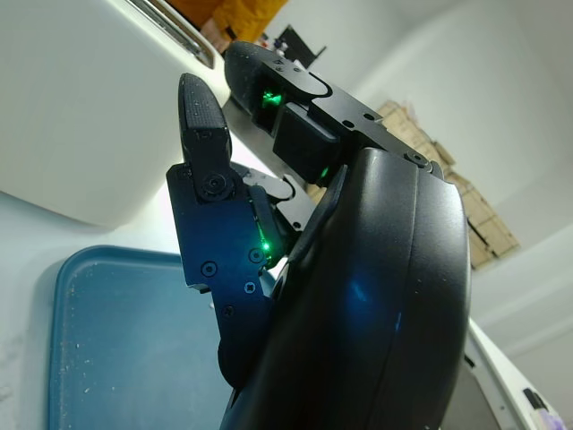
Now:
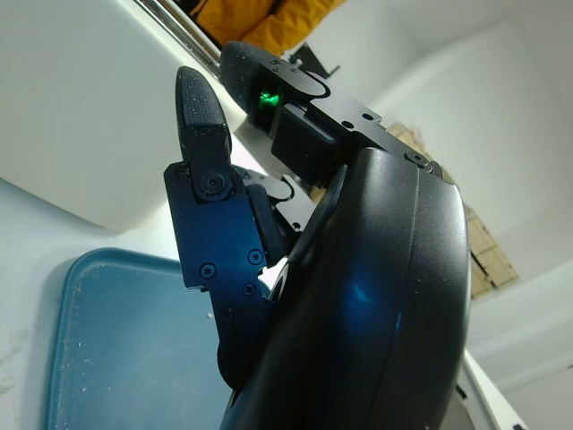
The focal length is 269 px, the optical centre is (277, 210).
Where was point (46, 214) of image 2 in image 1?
[31, 216]
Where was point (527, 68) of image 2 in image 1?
[516, 35]
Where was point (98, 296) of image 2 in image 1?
[93, 295]
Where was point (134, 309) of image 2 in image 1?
[133, 306]
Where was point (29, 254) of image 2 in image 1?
[17, 258]
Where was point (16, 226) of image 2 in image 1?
[0, 230]
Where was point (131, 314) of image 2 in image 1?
[130, 311]
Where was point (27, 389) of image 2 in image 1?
[26, 395]
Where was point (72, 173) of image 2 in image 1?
[54, 171]
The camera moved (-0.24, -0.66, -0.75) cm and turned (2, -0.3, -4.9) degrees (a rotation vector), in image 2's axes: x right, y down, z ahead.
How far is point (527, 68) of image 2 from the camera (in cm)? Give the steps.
Match in image 1: (516, 35)
Lens distortion: too large to triangulate
Depth by eye ≈ 200.7 cm
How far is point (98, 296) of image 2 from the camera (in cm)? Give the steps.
Match in image 1: (93, 295)
Lens distortion: small
With the camera's turn undone = (93, 295) rotated by (-2, 0.3, 4.9) degrees = (86, 289)
Parallax in x = 86 − 98 = -12 px
Pixels from centre = 86 − 277 = -191 px
Depth = (focal length × move right − pixels from centre × move ahead) ÷ parallax = (269 × (-0.24) − (-191) × (-0.75)) ÷ (-12) = (-64.56 − 143.25) ÷ (-12) = -207.81 ÷ (-12) = 17.3 cm
